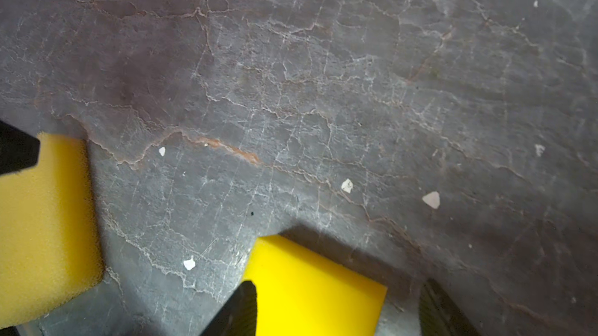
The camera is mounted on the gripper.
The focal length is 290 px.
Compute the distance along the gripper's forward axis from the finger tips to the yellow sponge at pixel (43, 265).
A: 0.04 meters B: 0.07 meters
B
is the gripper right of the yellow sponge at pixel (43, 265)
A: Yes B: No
A
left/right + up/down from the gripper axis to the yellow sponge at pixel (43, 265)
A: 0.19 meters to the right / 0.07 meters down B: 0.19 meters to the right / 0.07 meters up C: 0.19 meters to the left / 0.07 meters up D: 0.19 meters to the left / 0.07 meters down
D
